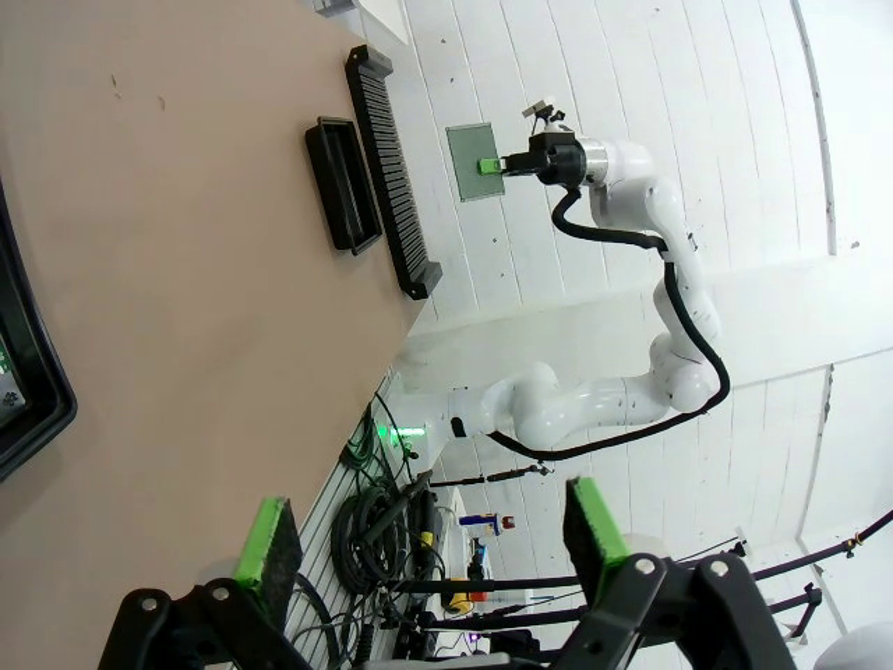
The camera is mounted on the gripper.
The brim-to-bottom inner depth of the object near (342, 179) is 0.8 inches.
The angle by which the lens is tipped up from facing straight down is 78°.
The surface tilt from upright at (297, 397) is 90°.
